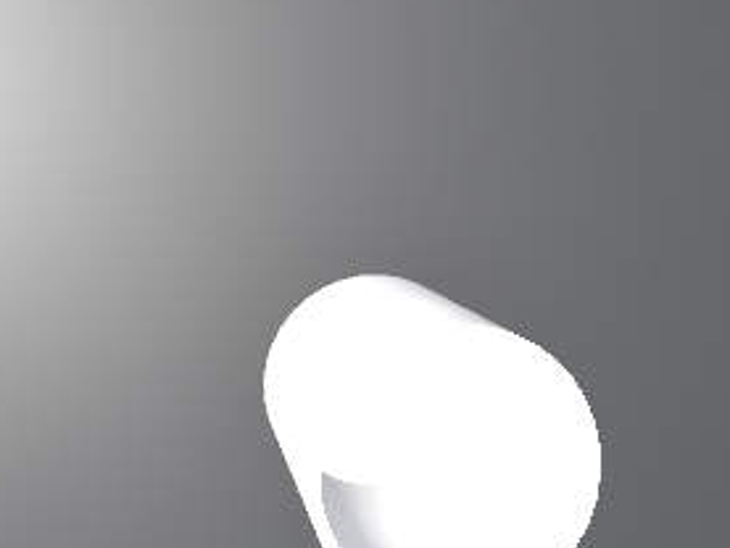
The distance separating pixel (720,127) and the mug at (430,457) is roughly 14 cm.
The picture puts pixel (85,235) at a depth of 38 cm.
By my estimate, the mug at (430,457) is 40 cm from the camera.
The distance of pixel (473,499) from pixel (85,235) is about 14 cm.
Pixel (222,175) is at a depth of 38 cm.
